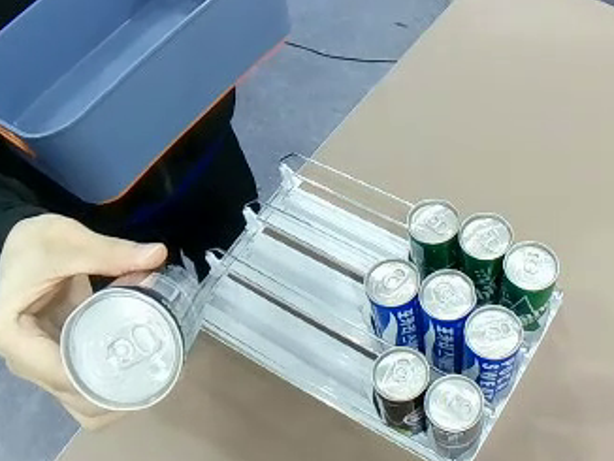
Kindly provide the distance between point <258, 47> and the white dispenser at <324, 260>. That's roughly 29.7 cm.
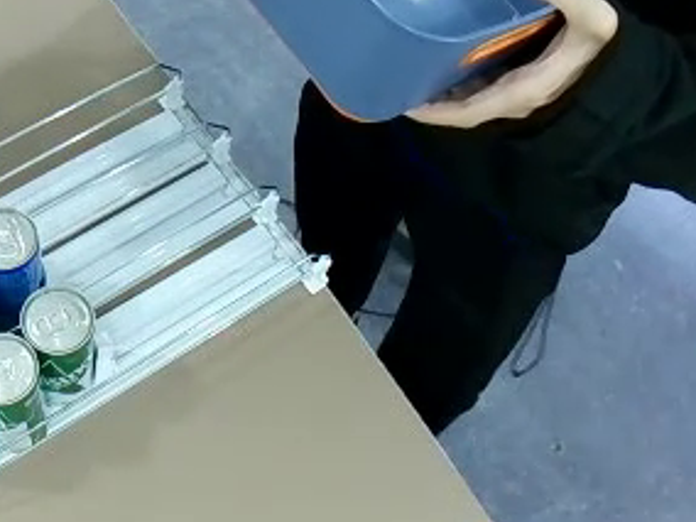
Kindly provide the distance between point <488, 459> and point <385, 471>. That's roughly 109.1 cm.
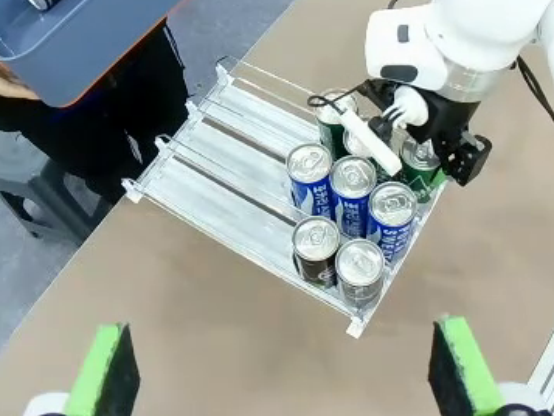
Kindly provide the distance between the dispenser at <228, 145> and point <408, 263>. That's roughly 30.3 cm.
